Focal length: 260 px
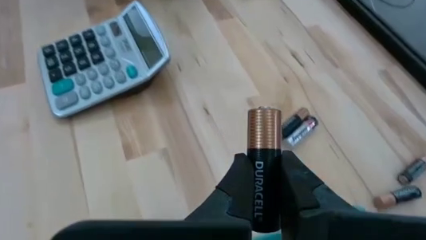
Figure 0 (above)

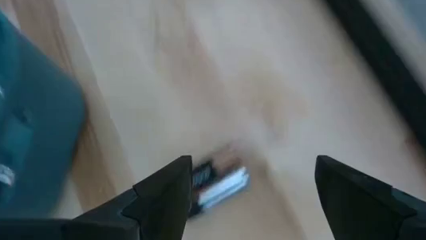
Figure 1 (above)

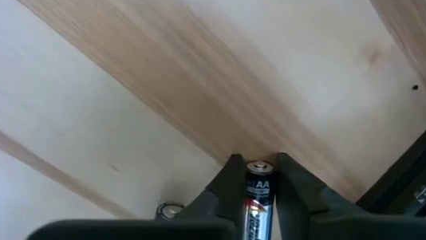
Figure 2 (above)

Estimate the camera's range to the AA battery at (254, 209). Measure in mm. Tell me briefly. 93 millimetres, roughly.
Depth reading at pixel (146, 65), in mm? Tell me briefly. I'd estimate 91 millimetres.
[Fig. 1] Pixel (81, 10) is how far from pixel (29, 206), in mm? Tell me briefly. That's roughly 158 millimetres.
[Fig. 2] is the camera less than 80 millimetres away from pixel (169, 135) Nope
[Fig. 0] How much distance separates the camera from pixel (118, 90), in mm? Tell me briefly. 296 millimetres from the camera.
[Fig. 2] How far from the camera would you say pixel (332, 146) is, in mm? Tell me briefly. The depth is 108 millimetres.
